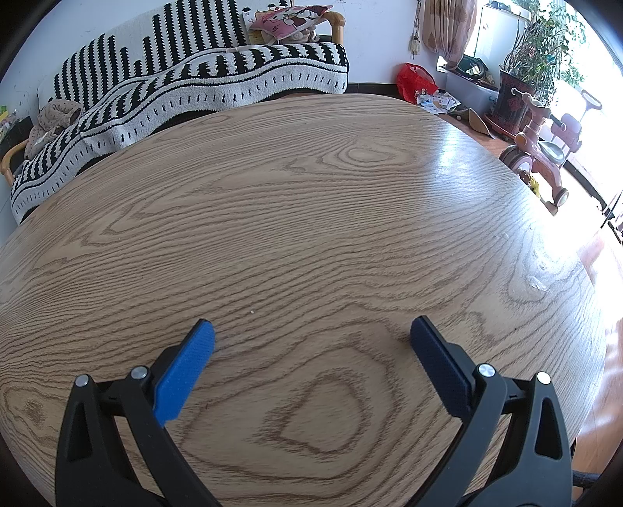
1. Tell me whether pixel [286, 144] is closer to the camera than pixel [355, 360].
nope
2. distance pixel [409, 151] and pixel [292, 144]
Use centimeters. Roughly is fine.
12 cm
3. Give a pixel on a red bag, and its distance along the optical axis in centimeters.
[414, 79], 142 cm
